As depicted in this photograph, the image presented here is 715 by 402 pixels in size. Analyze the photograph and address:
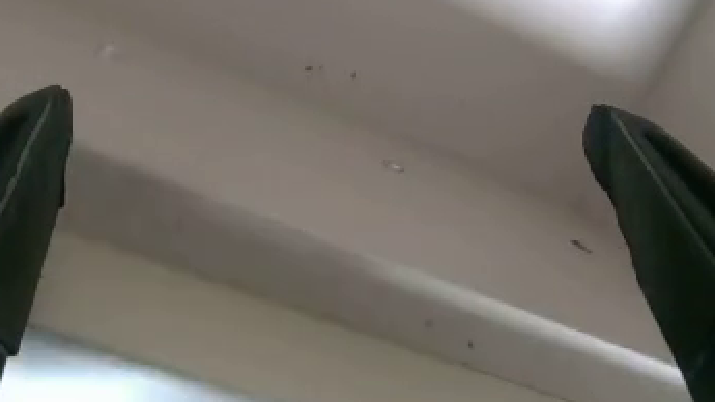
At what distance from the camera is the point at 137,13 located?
0.853 ft

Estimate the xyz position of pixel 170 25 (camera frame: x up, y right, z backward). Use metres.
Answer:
(0.070, -0.075, -0.264)

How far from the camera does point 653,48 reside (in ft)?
0.990

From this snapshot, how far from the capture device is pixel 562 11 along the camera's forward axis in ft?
0.950

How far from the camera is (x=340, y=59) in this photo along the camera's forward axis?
280 millimetres

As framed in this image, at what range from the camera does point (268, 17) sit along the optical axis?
270 millimetres

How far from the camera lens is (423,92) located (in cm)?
29.1

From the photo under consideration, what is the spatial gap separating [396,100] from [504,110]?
47 millimetres

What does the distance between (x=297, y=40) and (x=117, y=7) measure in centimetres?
7.4

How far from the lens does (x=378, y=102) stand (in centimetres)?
28.9

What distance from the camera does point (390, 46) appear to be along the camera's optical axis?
283 millimetres

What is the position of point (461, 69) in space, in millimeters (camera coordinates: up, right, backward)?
(56, 43, -291)

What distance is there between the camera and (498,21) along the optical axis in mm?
288

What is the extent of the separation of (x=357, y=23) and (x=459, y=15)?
43 millimetres

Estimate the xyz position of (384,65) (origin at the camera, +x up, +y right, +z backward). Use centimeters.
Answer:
(5.7, 1.1, -28.5)
